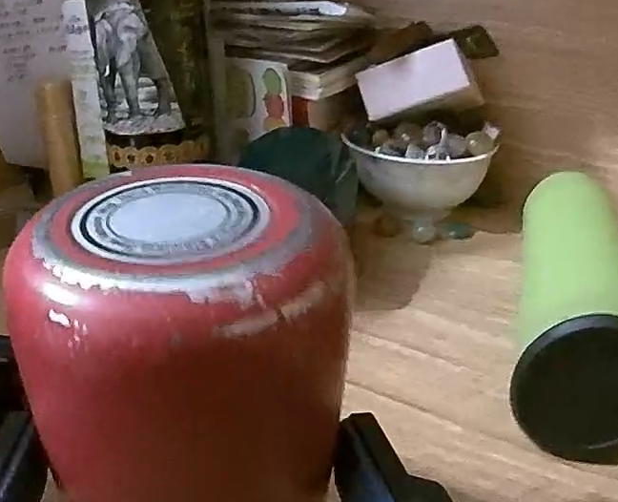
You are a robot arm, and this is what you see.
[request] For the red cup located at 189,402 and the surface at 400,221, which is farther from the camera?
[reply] surface at 400,221
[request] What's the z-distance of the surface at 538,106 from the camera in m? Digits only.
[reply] 0.404
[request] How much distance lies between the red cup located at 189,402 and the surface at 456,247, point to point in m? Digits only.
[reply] 0.313
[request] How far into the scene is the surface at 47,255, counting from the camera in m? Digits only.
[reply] 0.084
